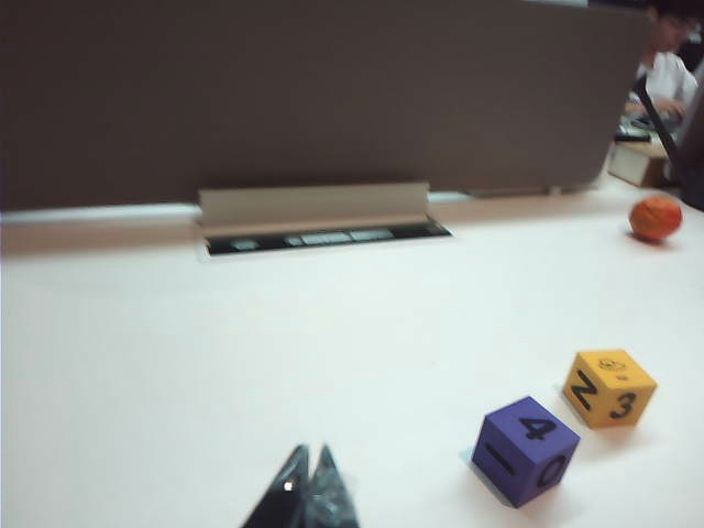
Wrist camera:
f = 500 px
Question: Of the two, the spot at pixel <603, 307> and the spot at pixel <147, 333>, which is closest to the camera?
Answer: The spot at pixel <147, 333>.

Question: Of the two, the spot at pixel <633, 35> and the spot at pixel <154, 144>, which is closest to the camera?
Answer: The spot at pixel <154, 144>.

Question: Of the two, the spot at pixel <12, 308> and the spot at pixel <111, 179>, which is closest to the camera?
Answer: The spot at pixel <12, 308>.

Question: Roughly how far is the spot at pixel <12, 308> from the spot at pixel <603, 307> in the actual scene? Measure in centimeters.
Answer: 68.2 cm.

Question: Give me the range from the camera to the spot at pixel <197, 44>. Measure in centimeters.
Answer: 63.4 cm.

Question: How far is the spot at pixel <633, 35> away from the spot at pixel <197, 44>? Measure in centimeters.
Answer: 71.7 cm.

